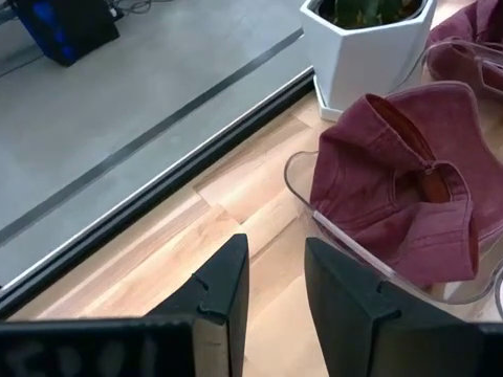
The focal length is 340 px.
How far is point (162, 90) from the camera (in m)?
2.158
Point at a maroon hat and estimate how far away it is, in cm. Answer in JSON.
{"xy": [415, 189], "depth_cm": 29.5}
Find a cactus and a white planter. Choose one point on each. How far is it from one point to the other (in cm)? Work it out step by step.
Cactus: pixel (354, 17), depth ≈ 35.3 cm
White planter: pixel (364, 59), depth ≈ 35.4 cm
Difference across the image ≈ 4.5 cm
Depth difference = 35.4 - 35.3 = 0.1 cm
Straight-line distance = √(difference across the image² + depth difference²) = √(4.5² + 0.1²) = 4.5 cm
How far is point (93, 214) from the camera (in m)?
1.653
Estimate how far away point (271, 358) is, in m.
0.303
